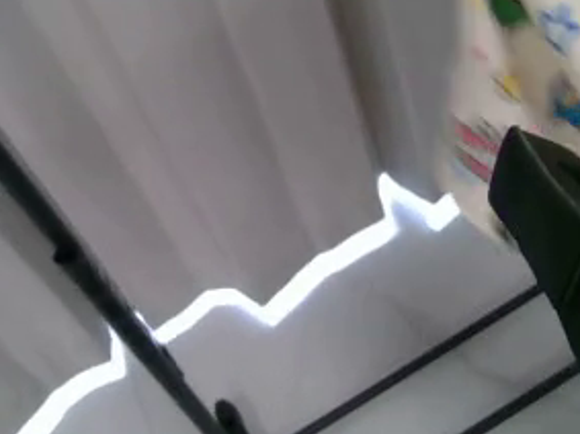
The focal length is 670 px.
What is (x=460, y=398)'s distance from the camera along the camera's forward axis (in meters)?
1.16

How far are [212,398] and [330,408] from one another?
20.8cm

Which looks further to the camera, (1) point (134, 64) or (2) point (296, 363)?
(2) point (296, 363)

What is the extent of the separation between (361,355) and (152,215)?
1.456 feet

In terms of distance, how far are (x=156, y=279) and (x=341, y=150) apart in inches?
15.70

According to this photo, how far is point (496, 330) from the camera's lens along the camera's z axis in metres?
1.21

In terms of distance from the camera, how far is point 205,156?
1.04 metres

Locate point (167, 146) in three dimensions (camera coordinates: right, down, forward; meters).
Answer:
(-0.190, -0.107, 0.999)

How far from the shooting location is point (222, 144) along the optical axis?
1.05m

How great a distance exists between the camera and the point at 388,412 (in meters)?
1.16

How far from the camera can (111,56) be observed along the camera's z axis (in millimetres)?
867

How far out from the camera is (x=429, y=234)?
52.00 inches

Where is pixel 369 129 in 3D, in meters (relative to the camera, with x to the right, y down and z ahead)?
(0.137, -0.155, 1.205)

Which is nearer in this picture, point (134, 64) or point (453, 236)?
point (134, 64)

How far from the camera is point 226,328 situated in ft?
4.14

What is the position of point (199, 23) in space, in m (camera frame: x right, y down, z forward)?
(-0.126, -0.269, 0.900)

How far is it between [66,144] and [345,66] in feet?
1.52

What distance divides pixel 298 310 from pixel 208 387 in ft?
0.72

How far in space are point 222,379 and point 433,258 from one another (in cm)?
44.9

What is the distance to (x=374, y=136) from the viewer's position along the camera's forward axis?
4.001ft
